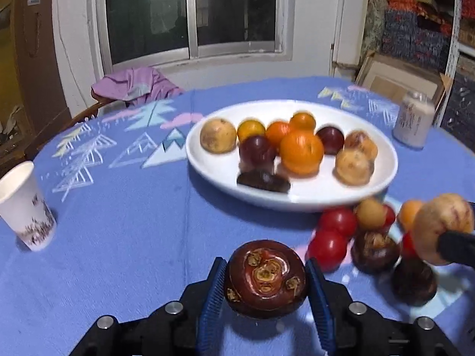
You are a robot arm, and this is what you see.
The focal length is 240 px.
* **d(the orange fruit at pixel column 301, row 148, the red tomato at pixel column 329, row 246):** 0.106 m.
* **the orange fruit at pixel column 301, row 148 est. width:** 0.045 m.
